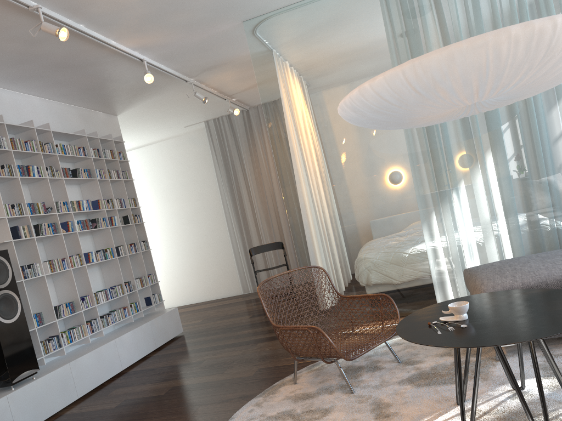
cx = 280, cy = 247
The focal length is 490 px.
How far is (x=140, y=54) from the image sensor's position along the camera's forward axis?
4313mm

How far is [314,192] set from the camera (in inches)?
163

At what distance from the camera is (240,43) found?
15.0 ft

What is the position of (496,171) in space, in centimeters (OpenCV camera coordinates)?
(166, -59, 375)

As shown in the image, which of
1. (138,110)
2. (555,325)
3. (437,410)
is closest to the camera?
(555,325)

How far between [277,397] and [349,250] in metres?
1.53

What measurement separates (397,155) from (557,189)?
3.99ft

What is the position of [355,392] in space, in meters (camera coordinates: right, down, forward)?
(0.44, 0.85, 2.82)

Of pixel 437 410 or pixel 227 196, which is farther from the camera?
pixel 227 196

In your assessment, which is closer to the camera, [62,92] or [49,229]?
[49,229]

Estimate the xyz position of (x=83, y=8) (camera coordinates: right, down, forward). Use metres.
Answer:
(-1.34, -1.63, 3.31)

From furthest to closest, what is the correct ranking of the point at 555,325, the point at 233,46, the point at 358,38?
the point at 233,46, the point at 358,38, the point at 555,325

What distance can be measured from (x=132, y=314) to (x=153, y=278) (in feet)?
2.18

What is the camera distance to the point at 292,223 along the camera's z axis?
13.8ft

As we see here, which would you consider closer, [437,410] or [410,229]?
[437,410]

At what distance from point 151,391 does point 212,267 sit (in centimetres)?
433

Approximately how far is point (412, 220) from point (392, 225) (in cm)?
17

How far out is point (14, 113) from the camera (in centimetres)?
444

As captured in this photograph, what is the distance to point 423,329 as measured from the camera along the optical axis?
2161 mm

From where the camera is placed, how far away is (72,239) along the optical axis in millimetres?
4605

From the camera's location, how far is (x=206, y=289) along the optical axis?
26.7 feet

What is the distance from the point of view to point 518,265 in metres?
3.21

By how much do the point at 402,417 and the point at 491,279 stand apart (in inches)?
46.1
